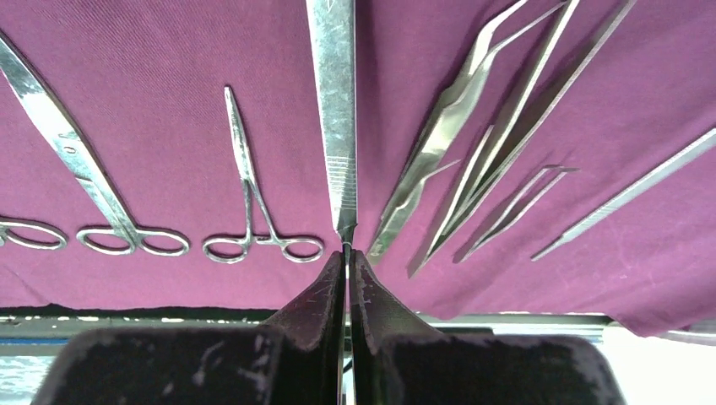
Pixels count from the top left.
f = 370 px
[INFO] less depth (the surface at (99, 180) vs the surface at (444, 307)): surface at (99, 180)
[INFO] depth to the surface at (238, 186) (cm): 15.5
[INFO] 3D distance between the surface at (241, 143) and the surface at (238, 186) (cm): 2.9
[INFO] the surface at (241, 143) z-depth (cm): 13.2
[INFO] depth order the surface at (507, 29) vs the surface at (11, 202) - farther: surface at (11, 202)
